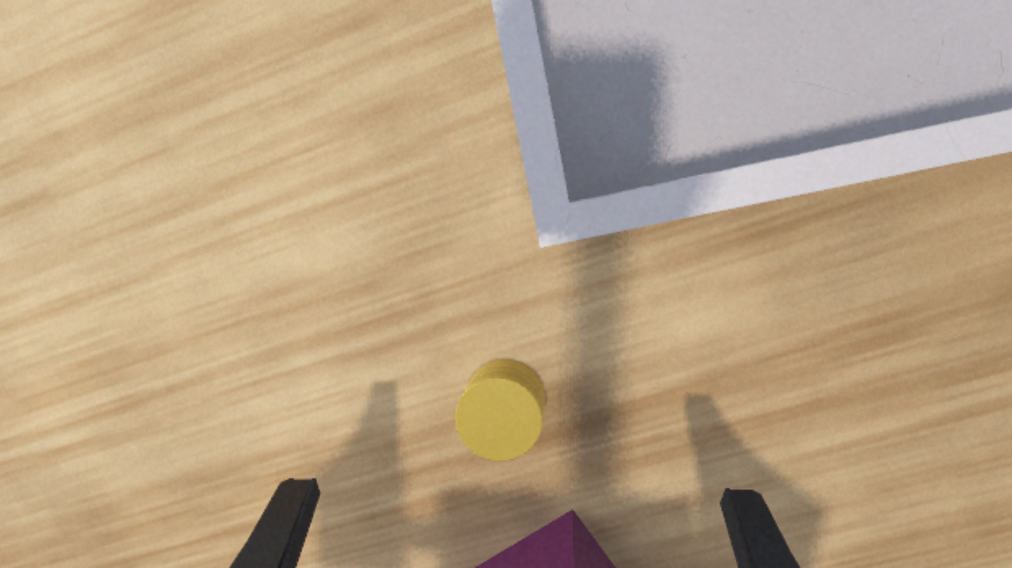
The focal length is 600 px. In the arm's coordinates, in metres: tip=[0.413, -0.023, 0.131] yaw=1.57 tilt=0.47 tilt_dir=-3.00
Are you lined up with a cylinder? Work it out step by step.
Cylinder: at (501, 410)
Spot straight below the gripper: (532, 418)
Offset right in the image ≈ -0.009 m
Offset up in the image ≈ 0.002 m
Image right, in the arm's axes = (cos(yaw), sin(yaw)) = (cos(1.57), sin(1.57)) = (0.001, 1.000)
Image up, in the arm's axes = (-sin(yaw), cos(yaw)) = (-1.000, 0.001)
Move = offset right · image right + offset up · image up = -0.009 · (0.001, 1.000) + 0.002 · (-1.000, 0.001) = (-0.002, -0.009) m
Goal = tip + move = (0.413, -0.023) + (-0.002, -0.009) = (0.411, -0.032) m
Length of the move = √((-0.002)² + (-0.009)²) = 0.009 m
Lined up (within 0.02 m)? 0.009 < 0.02, so yes
